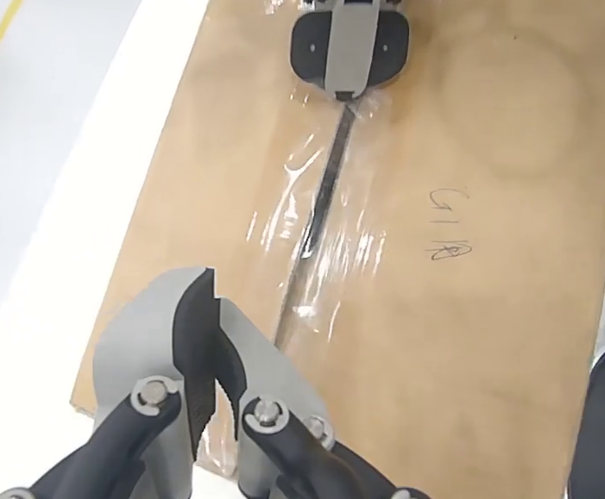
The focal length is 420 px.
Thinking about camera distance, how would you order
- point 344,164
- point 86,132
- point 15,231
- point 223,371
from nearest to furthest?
point 223,371 < point 344,164 < point 86,132 < point 15,231

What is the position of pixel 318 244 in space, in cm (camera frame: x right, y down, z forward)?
(0.8, -0.2, 21.8)

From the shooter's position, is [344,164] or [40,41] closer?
[344,164]

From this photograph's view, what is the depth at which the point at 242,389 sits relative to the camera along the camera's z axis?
0.097m

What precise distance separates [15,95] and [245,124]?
199.1 centimetres

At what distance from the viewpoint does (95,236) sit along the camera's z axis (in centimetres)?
46.8

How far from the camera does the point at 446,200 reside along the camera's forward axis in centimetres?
21.0

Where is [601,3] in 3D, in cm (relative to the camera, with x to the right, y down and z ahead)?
(13.4, -11.1, 21.7)

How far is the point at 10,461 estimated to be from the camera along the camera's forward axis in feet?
1.267

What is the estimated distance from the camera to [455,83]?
0.759ft

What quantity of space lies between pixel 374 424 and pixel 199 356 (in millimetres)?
106

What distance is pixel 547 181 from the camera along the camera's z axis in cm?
20.1

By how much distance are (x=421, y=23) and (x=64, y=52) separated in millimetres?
1955

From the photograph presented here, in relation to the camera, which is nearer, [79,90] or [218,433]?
[218,433]

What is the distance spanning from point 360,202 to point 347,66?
66mm

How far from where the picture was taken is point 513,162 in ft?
0.683

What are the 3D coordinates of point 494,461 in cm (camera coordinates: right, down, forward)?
(7.5, 8.3, 16.6)

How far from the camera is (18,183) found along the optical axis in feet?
4.918

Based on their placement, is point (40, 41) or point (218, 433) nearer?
point (218, 433)

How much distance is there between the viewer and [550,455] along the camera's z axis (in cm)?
16.2

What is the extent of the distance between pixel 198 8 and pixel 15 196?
1361 mm

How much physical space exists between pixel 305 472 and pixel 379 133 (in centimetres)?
19.3

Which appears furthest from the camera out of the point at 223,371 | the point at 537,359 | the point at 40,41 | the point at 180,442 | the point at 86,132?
the point at 40,41
